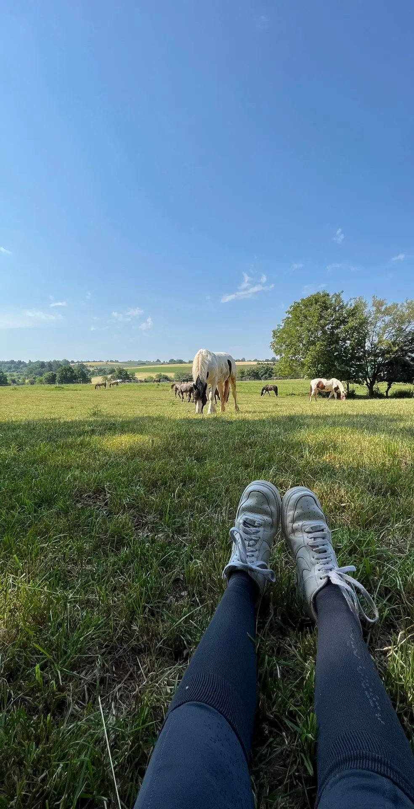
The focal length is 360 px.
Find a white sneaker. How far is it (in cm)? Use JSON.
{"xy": [317, 553], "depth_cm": 62.2}
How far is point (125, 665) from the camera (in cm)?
51.9
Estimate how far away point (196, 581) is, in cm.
60.1
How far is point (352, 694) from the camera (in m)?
0.472
